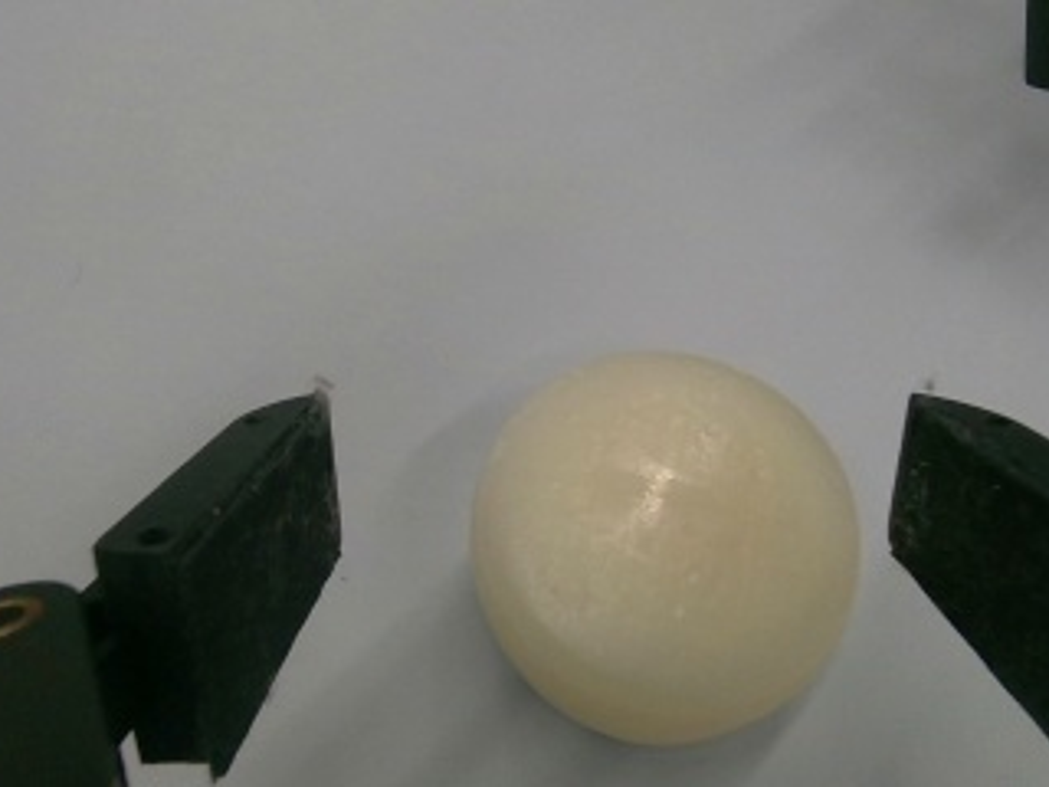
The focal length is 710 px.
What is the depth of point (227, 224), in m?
0.194
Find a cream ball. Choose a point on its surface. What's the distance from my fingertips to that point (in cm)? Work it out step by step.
Where the fingertips would meet: pixel (601, 441), depth ≈ 11.4 cm
Cream ball: pixel (667, 545), depth ≈ 10.9 cm
Ahead = object depth - fingertip depth = 10.9 - 11.4 = -0.5 cm
Right of the fingertips ≈ 1.0 cm
Down from the fingertips ≈ 1.6 cm
Distance = √(ahead² + right² + down²) = √((-0.5)² + 1.0² + 1.6²) = 2.0 cm
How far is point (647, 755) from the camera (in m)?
0.128
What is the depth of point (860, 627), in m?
0.140
